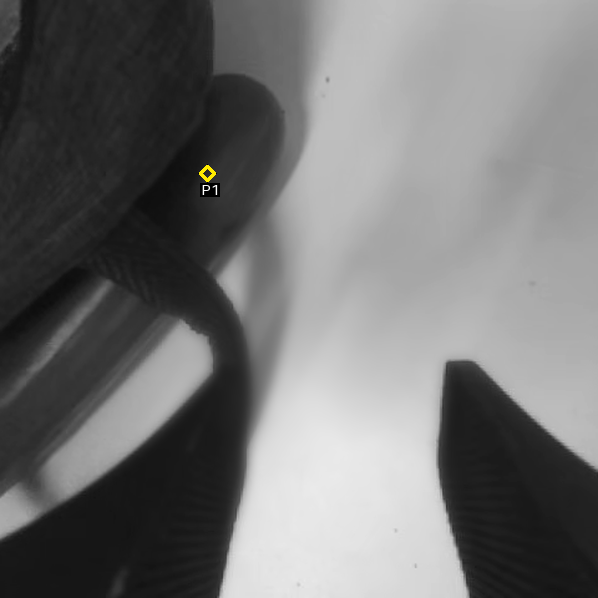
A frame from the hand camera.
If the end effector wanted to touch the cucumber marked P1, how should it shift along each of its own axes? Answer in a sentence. My fingers reach the cucumber marked P1 once I move 1.4 inches to the left, 1.2 inches up and 2.5 inches forward.
